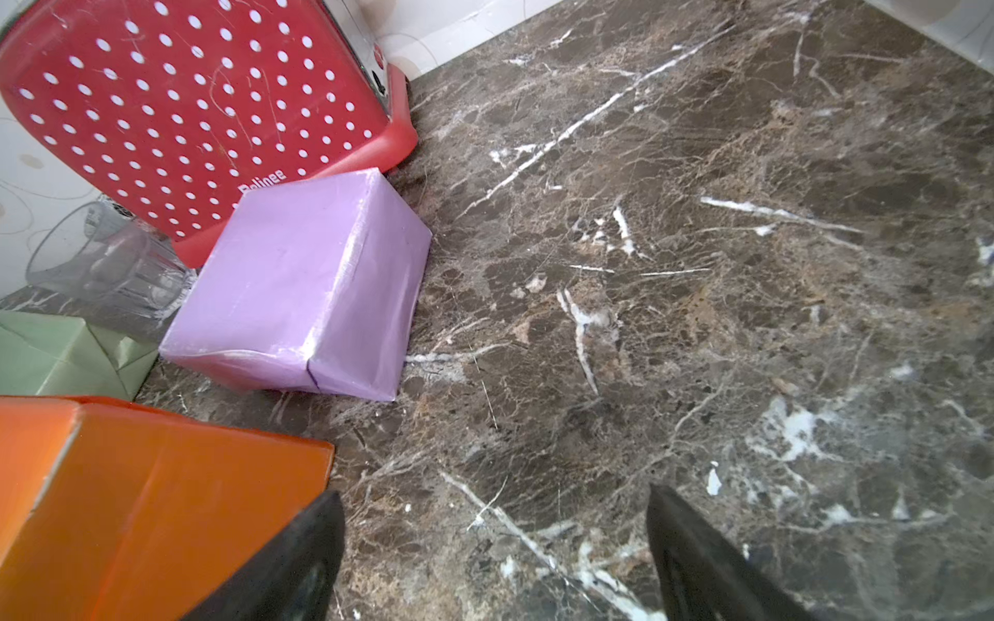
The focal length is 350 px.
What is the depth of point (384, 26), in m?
0.407
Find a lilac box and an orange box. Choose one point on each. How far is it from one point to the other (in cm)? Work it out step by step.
Lilac box: pixel (298, 309), depth ~ 20.1 cm
Orange box: pixel (143, 499), depth ~ 14.2 cm
Difference across the image ~ 7.8 cm
Depth difference = 20.1 - 14.2 = 5.9 cm
Straight-line distance = sqrt(difference across the image**2 + depth difference**2) = sqrt(7.8**2 + 5.9**2) = 9.8 cm
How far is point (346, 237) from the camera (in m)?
0.215
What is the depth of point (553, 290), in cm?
24.4
